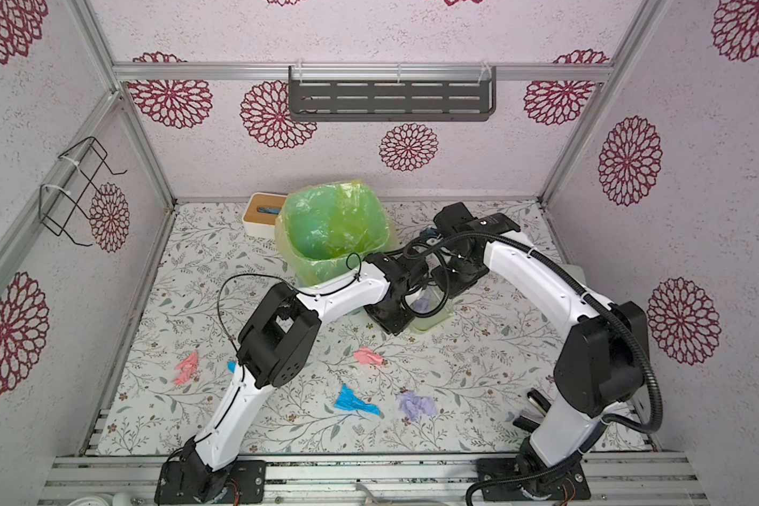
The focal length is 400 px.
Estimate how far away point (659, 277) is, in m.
0.854
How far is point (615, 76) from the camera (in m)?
0.942
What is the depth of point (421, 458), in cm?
79.8
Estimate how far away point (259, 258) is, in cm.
110.0
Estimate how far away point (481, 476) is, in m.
0.759
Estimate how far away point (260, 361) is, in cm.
57.0
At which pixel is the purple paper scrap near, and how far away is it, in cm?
(413, 404), 83.7 cm
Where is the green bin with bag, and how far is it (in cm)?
(325, 231), 98.3 cm
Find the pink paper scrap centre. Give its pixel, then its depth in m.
(364, 355), 0.906 m
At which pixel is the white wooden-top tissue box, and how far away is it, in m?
(261, 211), 1.153 m
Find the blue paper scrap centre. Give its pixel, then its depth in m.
(346, 398), 0.861 m
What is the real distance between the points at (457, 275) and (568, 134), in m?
0.655
